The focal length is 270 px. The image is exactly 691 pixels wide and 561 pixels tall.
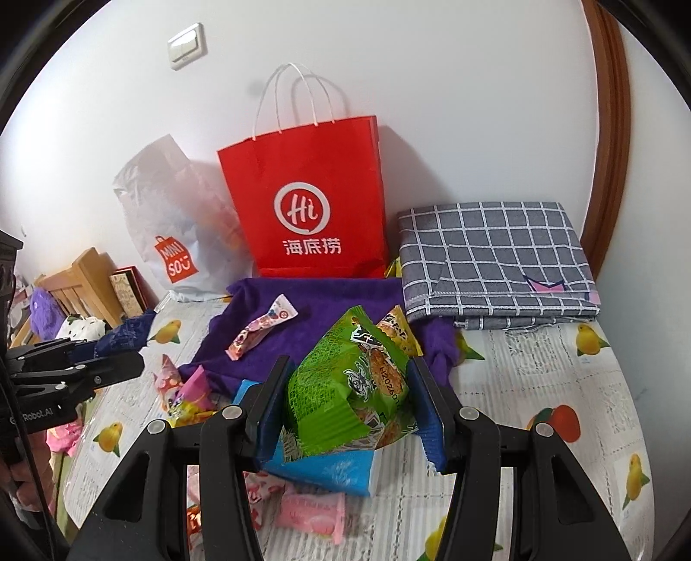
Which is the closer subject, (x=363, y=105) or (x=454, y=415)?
(x=454, y=415)

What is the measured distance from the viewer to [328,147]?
305 mm

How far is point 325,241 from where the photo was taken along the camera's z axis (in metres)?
0.398

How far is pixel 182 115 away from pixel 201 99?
58 millimetres

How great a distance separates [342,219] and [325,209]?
27 millimetres

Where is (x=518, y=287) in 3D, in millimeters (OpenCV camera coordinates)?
(243, -9, 333)

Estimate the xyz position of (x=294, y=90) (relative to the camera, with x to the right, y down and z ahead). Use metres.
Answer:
(-0.093, -0.335, 0.339)

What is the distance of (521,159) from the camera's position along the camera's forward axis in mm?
360

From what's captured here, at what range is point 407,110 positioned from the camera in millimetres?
348

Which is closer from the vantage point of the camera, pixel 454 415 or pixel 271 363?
pixel 454 415

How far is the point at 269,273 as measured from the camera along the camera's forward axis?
1.505 ft

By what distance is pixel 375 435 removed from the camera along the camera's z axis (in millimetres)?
93

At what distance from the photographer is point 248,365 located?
13.67 inches

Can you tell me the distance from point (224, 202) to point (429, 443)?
0.504m

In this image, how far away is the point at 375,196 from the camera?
345 millimetres

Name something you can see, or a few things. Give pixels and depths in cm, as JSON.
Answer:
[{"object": "folded grey checked cloth", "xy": [496, 254], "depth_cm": 38.2}, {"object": "green snack packet", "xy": [349, 384], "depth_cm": 8.7}]

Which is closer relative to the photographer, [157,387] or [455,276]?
[157,387]

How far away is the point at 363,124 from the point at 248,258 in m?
0.316
